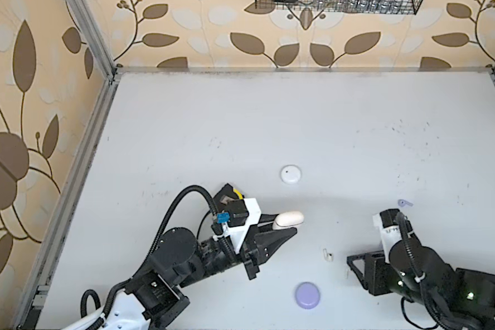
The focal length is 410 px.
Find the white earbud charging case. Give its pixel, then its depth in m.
(290, 174), 0.984 m
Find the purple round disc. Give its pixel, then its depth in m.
(307, 295), 0.817 m
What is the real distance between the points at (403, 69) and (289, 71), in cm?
34.8
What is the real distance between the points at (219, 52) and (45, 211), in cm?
60.8
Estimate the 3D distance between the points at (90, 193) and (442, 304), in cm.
79.9
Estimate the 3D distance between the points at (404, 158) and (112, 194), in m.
0.726
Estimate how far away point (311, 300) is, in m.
0.809
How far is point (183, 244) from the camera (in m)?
0.590
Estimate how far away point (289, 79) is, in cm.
121.6
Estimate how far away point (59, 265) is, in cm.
87.7
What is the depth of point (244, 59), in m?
1.239
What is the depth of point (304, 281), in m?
0.840
